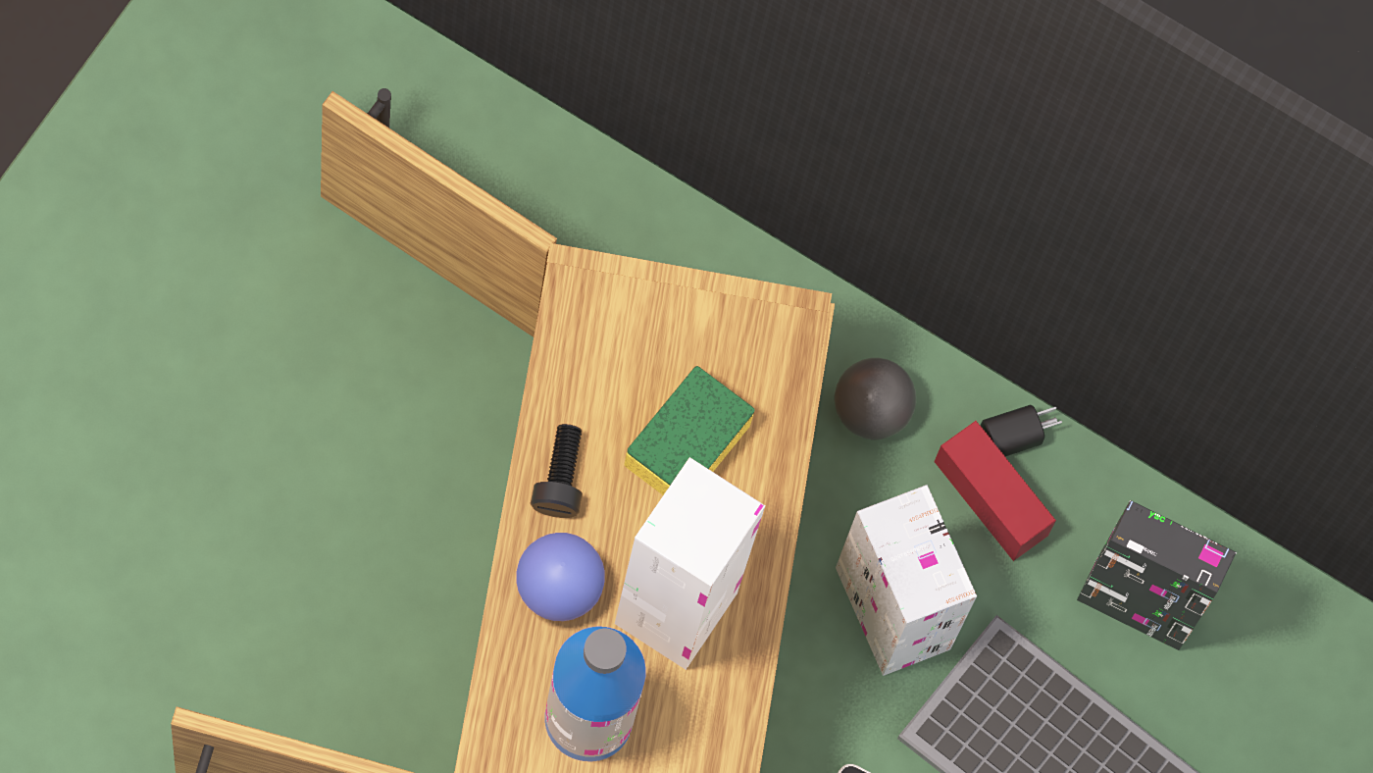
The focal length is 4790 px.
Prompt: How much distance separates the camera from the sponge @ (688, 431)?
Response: It's 364 centimeters away.

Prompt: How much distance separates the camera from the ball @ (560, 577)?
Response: It's 356 centimeters away.

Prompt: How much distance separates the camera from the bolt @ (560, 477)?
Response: It's 363 centimeters away.

